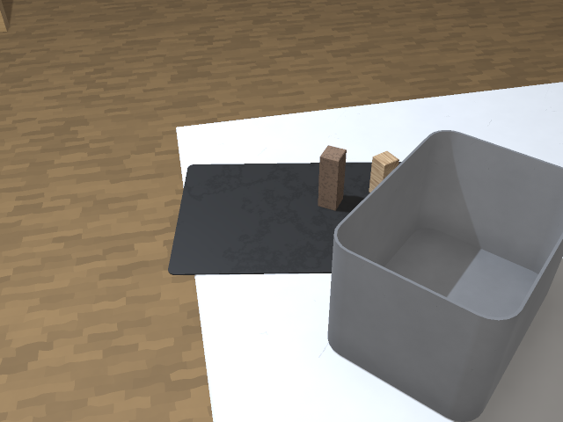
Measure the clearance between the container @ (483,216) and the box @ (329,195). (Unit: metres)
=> 0.093
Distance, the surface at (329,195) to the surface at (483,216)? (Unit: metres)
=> 0.178
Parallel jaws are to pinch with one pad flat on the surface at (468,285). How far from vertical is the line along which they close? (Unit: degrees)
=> 0
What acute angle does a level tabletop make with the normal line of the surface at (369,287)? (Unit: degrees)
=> 0
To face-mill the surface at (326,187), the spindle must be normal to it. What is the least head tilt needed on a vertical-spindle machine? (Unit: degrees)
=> 90
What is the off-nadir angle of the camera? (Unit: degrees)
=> 50
